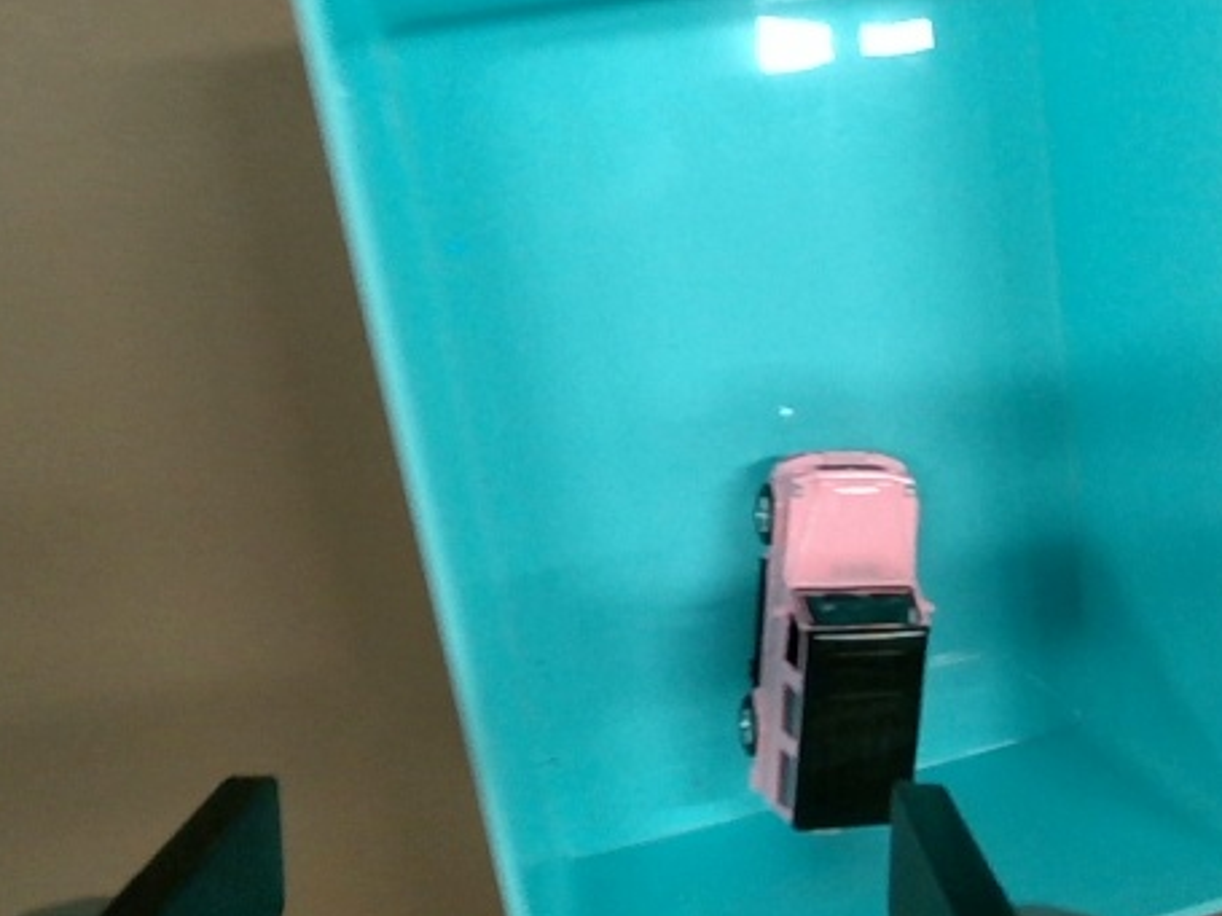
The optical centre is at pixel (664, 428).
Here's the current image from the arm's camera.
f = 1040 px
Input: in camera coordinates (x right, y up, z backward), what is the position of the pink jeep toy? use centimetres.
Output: [5.7, -6.8, -33.8]
